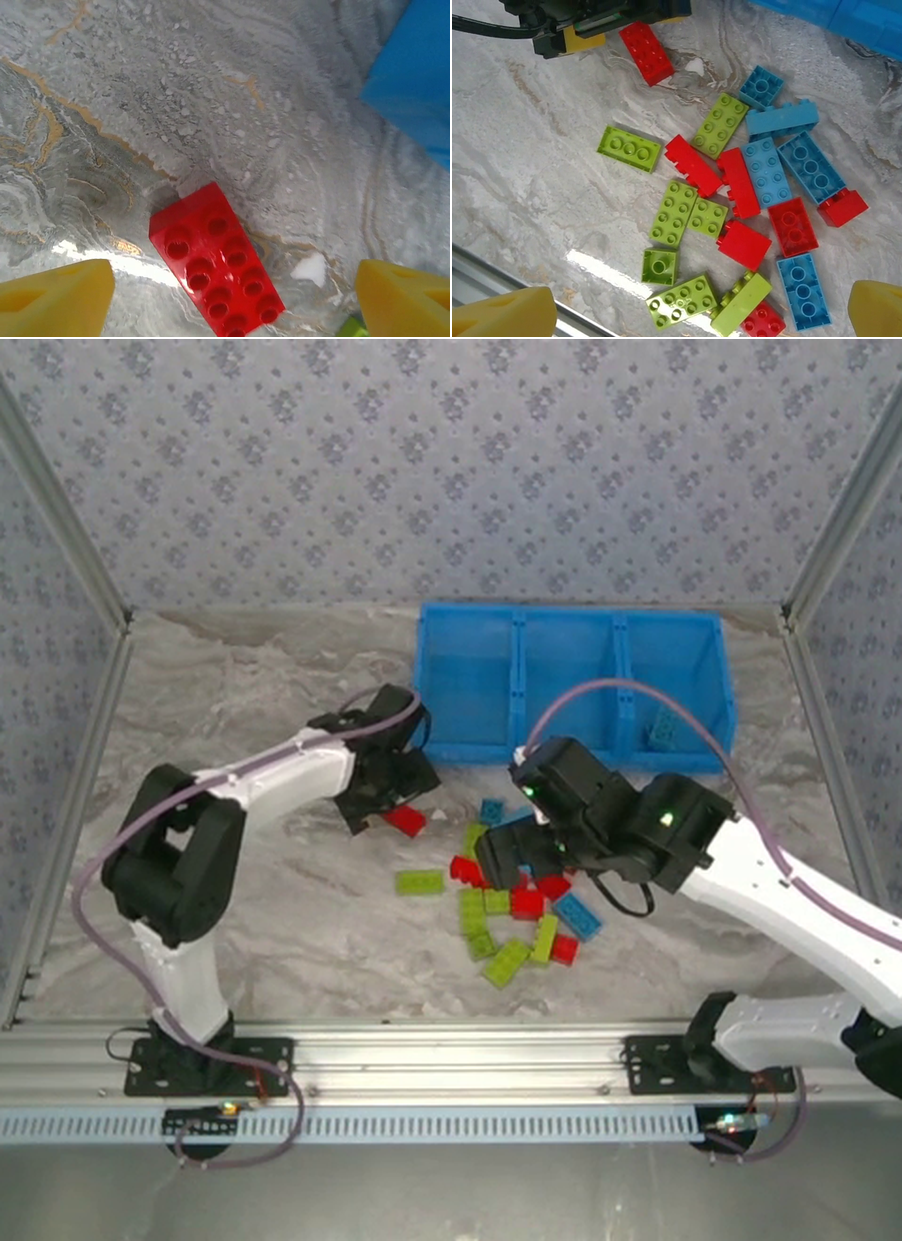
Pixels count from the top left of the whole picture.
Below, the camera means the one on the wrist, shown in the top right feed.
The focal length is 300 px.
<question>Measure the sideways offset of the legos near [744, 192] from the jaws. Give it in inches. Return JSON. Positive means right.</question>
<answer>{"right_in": 1.6}</answer>
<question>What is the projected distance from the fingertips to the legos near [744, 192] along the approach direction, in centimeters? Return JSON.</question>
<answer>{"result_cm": 17.3}</answer>
